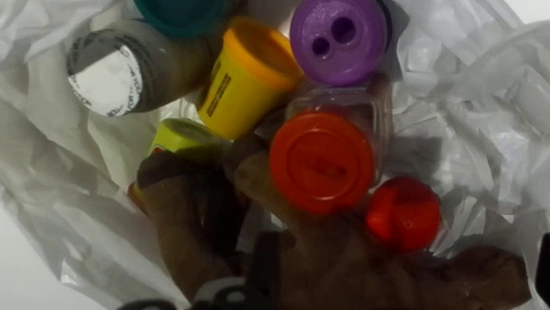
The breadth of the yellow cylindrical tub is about 4.3 centimetres.
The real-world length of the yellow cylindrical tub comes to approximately 6.6 centimetres.
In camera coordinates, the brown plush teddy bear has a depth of 25.3 centimetres.
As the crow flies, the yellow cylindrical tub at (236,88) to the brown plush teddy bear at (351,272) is 11.4 centimetres.
